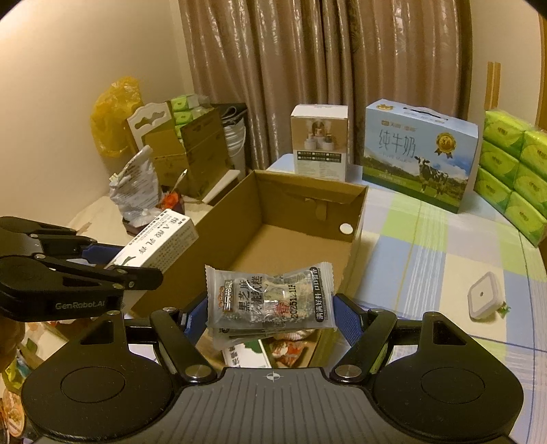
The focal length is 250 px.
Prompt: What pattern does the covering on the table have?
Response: It has a pale checked pattern of crossing stripes.

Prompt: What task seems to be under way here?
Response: Items seem to be getting packed into or taken out of an open cardboard box.

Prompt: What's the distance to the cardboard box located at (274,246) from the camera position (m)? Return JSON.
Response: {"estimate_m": 0.492}

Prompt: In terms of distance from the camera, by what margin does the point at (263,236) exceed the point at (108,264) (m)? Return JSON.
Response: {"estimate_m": 0.326}

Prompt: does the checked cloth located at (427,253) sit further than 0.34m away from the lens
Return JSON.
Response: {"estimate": true}

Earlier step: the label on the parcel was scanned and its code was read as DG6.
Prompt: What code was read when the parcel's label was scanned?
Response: The code read from the parcel's label was DG6.

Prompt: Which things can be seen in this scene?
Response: Open cardboard box, clear plastic-wrapped packet, small white box, curtains, green packages, black gripper

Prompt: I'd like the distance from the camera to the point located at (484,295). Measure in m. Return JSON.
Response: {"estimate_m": 0.292}

